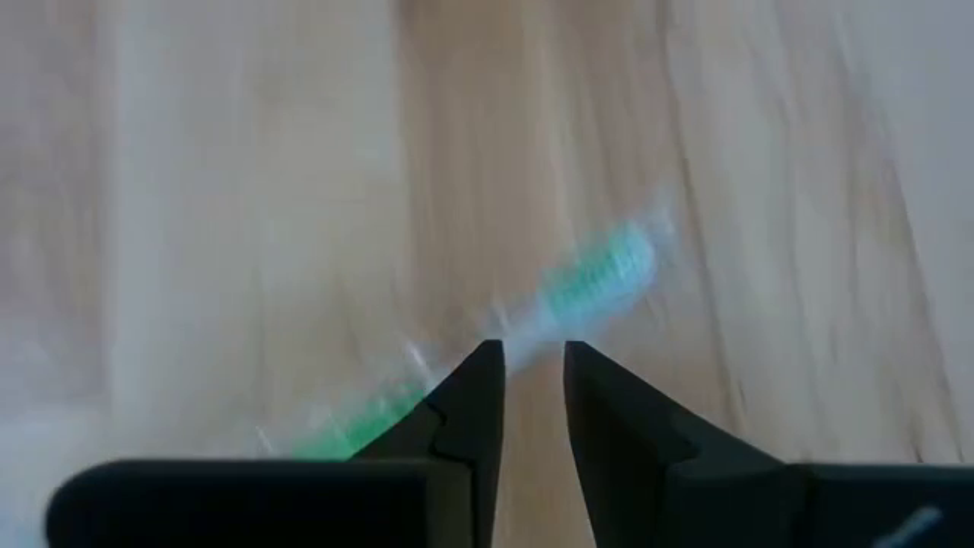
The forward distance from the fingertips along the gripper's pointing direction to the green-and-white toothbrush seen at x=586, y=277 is 1.1 in.
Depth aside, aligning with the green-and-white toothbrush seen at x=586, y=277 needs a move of 0.6 in to the right and 0.3 in up.
